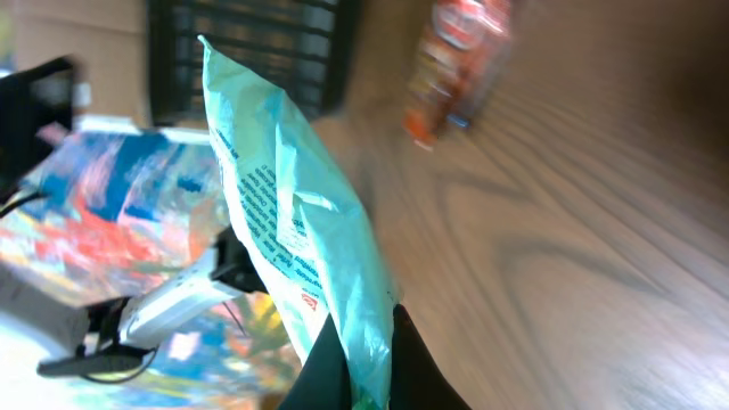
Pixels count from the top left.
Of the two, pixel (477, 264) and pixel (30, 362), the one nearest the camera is pixel (477, 264).
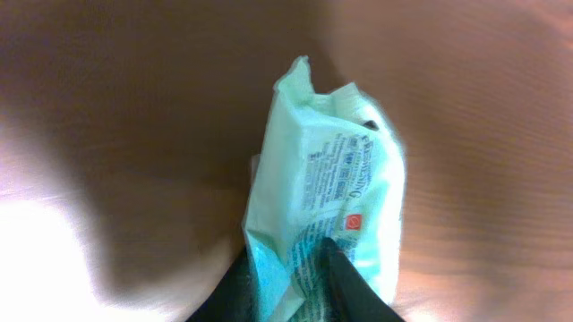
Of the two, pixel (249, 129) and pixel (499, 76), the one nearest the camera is pixel (249, 129).
